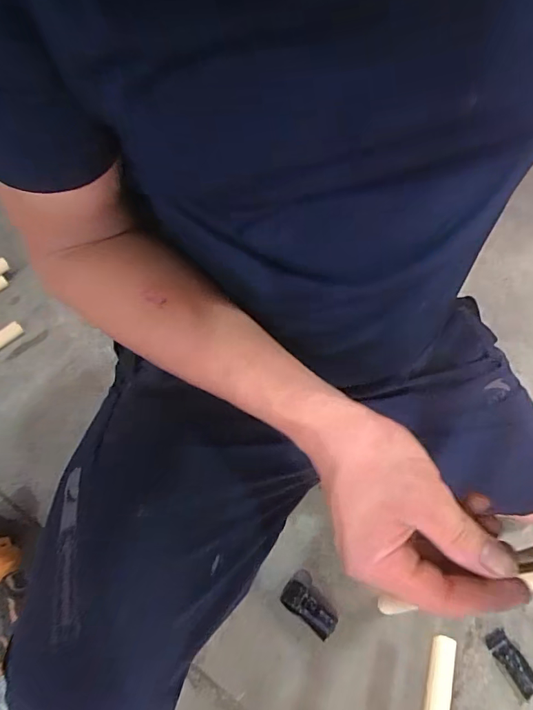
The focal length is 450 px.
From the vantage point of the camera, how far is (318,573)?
688mm

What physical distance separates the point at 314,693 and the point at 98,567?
49.1cm

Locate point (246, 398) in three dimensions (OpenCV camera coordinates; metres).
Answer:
(-0.014, 0.029, 0.302)

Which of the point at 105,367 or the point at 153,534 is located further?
the point at 105,367

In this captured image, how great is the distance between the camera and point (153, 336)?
0.32 metres

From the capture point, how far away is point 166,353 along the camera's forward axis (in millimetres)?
325

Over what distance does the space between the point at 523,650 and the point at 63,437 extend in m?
0.80

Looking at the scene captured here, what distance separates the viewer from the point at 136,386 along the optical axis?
1.291 ft

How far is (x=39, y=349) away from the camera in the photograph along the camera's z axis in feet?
2.94

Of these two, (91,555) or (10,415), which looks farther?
(10,415)

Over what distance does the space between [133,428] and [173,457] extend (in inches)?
1.67

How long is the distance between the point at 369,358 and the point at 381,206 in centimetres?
15.8

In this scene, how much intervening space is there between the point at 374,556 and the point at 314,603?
0.47 m

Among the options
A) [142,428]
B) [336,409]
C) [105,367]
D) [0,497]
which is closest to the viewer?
[336,409]

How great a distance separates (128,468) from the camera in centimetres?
35.2

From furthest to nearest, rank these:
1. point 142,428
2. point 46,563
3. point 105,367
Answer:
point 105,367
point 142,428
point 46,563

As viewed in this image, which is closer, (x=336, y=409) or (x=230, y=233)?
(x=336, y=409)

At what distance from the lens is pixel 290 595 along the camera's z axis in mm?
662

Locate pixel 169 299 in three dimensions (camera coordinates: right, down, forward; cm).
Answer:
(-6.8, -3.9, 31.9)

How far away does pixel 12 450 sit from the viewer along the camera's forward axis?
0.80 m

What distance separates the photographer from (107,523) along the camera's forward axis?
32.2 centimetres

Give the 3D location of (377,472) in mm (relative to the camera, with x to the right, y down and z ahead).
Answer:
(62, 66, 256)

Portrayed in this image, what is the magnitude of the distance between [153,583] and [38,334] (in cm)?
73.3
